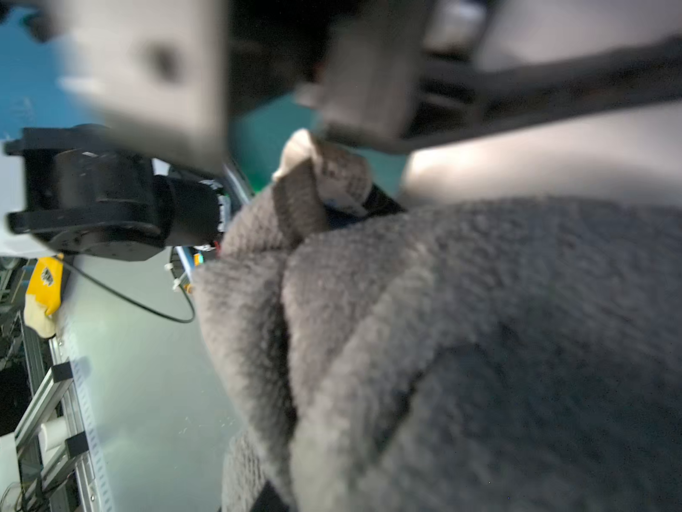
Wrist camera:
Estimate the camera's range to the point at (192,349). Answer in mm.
332 millimeters
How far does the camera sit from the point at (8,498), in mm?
538 millimeters
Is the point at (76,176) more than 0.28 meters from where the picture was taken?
No
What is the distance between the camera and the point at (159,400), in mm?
364 millimeters
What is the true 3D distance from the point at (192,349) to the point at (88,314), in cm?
29.5 centimeters
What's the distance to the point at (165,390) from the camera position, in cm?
35.9 centimeters
